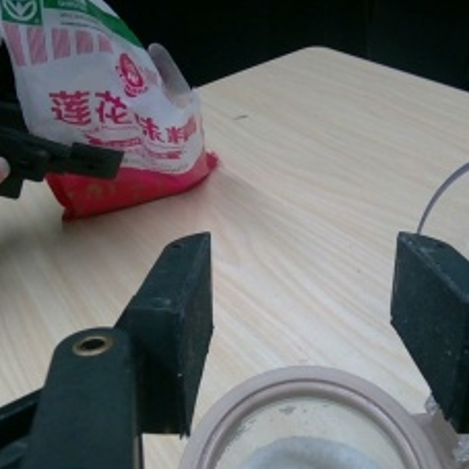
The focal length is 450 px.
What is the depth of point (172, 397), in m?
0.074
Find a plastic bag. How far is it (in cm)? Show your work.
Location: (106, 96)
Opposite edges: (22, 112), (172, 63)
Span in pixels = √((172 − 22)² + (112 − 63)²) = 158 px
Actual span ≈ 11.3 cm
Depth = focal length × actual span ÷ span in pixels = 450 × 11.3 ÷ 158 = 32.2 cm
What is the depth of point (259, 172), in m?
0.417
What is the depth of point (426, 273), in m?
0.087
